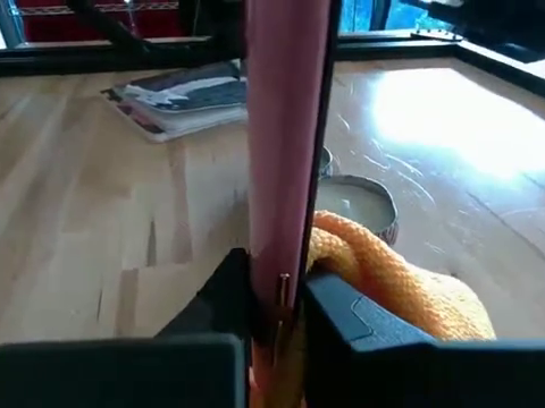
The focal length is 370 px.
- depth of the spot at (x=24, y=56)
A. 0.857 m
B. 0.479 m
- B.
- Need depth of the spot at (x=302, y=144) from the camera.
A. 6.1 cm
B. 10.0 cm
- A.
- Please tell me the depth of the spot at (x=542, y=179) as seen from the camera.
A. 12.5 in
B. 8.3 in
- A.
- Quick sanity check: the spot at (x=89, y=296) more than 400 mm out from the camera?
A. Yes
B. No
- B.
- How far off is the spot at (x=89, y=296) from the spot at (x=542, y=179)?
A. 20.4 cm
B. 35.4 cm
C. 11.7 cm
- B.
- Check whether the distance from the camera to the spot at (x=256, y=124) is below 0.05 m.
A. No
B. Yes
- A.
